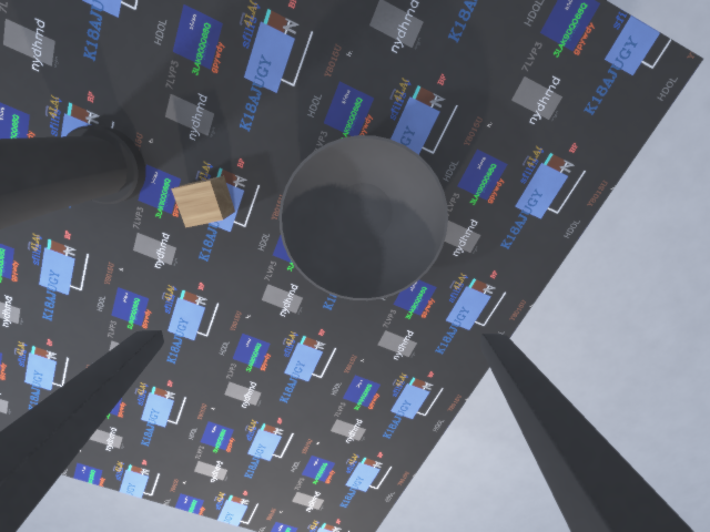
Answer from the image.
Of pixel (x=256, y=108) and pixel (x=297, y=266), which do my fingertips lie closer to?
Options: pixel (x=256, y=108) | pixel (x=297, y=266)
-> pixel (x=297, y=266)
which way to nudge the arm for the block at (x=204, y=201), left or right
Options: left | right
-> left
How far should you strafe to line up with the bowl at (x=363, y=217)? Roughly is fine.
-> 0.02 m to the right
